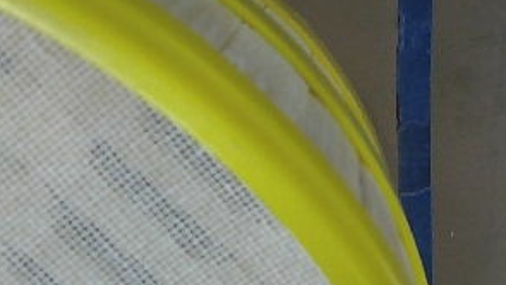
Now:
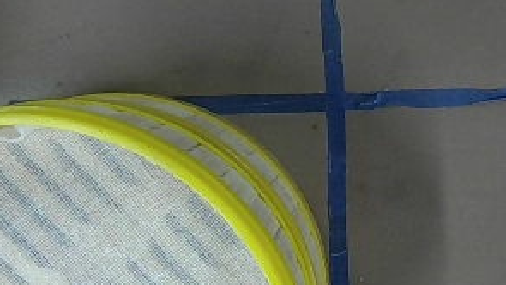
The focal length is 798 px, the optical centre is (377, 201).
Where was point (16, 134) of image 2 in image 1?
out of view
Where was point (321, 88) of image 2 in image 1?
out of view
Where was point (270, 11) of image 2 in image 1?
out of view
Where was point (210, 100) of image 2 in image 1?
out of view
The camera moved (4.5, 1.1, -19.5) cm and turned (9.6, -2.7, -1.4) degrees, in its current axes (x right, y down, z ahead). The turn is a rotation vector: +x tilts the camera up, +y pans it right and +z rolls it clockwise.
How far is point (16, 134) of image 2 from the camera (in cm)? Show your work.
In image 1: out of view, so can't triangulate
Estimated depth ≈ 33.1 cm
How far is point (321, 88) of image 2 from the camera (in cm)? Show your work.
In image 1: out of view, so can't triangulate
Estimated depth ≈ 42.4 cm
